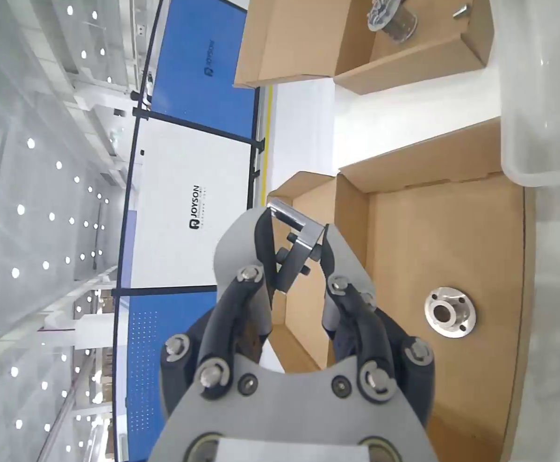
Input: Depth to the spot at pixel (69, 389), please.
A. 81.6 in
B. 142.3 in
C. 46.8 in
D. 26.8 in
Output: B.
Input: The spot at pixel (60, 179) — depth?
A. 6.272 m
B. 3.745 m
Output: B.
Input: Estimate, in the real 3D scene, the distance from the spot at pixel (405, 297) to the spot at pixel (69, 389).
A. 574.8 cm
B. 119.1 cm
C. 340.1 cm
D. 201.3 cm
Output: A.
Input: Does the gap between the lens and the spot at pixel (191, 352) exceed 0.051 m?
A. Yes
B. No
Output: A.
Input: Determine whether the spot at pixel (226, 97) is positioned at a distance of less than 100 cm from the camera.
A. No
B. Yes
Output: A.
